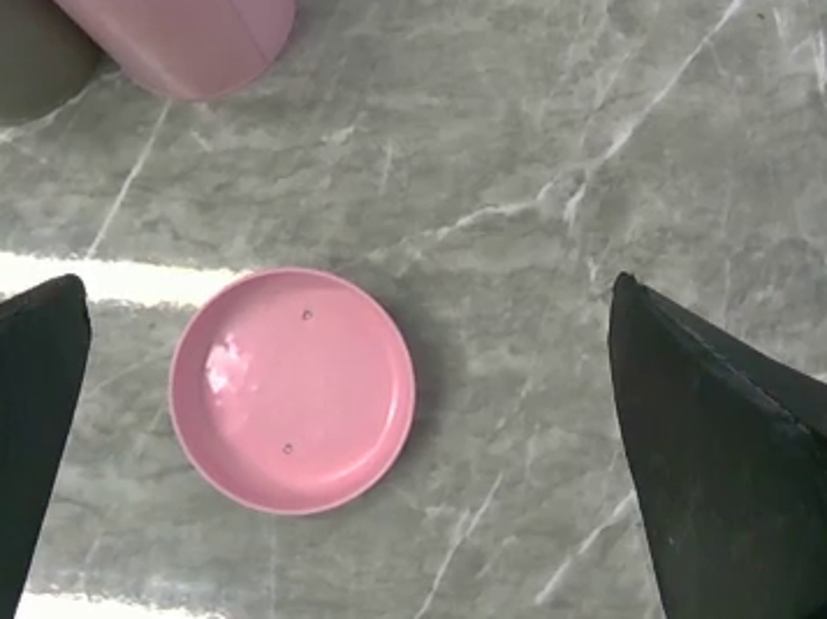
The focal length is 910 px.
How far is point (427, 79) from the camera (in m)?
0.47
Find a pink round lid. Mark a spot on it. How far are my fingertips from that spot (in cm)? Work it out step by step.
Where the fingertips would meet: at (341, 300), depth ≈ 14.9 cm
Pink round lid: at (293, 367), depth ≈ 43.5 cm
Forward = object depth - fingertip depth = 43.5 - 14.9 = 28.6 cm
Right of the fingertips ≈ -3.3 cm
Down from the fingertips ≈ 6.7 cm
Straight-line distance = sqrt(forward^2 + right^2 + down^2) = sqrt(28.6^2 + (-3.3)^2 + 6.7^2) = 29.6 cm
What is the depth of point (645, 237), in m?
0.44
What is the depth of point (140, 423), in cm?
44.8
